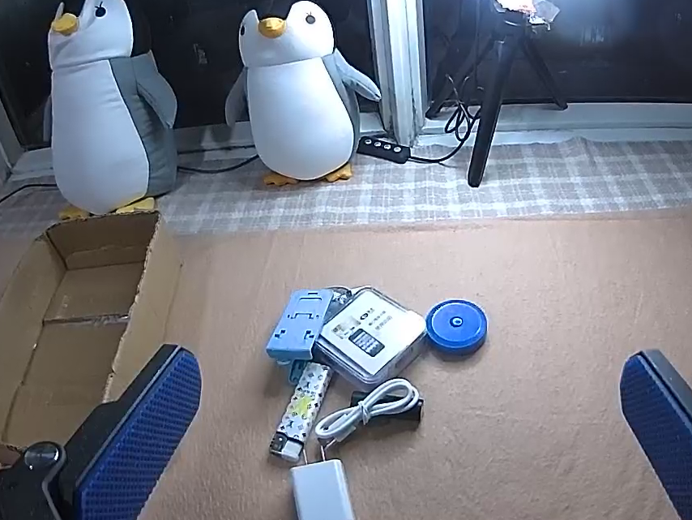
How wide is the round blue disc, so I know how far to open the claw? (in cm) 4.8
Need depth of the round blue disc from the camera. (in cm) 39.1
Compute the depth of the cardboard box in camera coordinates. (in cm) 41.4
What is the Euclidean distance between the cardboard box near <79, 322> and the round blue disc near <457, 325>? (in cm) 37.0
